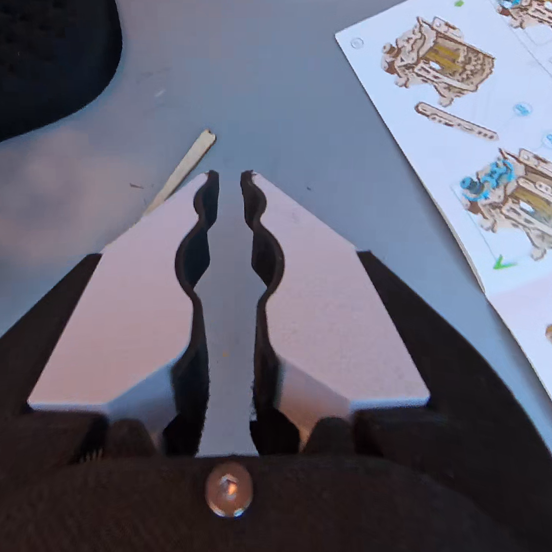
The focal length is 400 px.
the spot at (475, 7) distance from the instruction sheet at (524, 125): 0.072 m
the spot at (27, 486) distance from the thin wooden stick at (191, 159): 0.177 m
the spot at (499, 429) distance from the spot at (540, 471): 0.006 m
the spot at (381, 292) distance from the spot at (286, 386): 0.029 m
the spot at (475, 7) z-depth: 0.203 m
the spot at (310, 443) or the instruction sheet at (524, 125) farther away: the instruction sheet at (524, 125)
